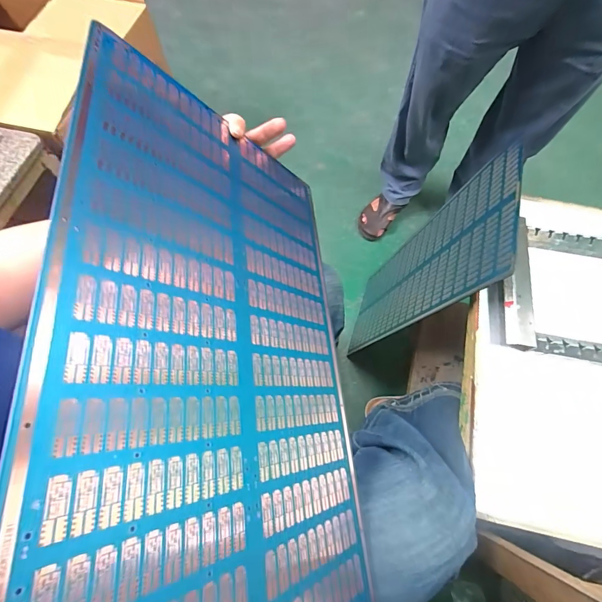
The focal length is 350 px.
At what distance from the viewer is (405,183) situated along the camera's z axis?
99.2 cm

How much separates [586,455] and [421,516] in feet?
0.88

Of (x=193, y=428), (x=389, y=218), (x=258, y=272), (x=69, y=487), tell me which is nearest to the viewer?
(x=69, y=487)

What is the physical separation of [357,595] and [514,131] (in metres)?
0.83

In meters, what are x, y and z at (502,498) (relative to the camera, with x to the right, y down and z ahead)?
(0.229, 0.220, 0.395)

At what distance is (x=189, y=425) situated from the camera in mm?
211

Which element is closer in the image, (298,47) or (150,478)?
(150,478)

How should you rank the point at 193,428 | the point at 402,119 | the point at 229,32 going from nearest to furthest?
the point at 193,428
the point at 402,119
the point at 229,32

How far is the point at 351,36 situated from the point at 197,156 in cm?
155.1

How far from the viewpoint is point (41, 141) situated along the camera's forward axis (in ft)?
1.99

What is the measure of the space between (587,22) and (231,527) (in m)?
0.77

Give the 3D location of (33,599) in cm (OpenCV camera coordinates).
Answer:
(-9.8, 10.9, 14.3)

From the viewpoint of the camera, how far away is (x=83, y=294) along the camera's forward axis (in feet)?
0.60

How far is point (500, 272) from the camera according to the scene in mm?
415

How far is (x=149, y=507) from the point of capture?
0.18 metres

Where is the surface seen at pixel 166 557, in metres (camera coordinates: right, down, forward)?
(-0.064, 0.122, 0.182)

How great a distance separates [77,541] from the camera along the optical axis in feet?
0.51

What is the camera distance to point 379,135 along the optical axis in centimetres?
116.5

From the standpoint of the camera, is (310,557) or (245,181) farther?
(245,181)

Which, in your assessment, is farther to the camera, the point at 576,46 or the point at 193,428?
the point at 576,46

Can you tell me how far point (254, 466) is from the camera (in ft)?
0.78

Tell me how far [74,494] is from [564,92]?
2.841 ft

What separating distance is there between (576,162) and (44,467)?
5.918ft
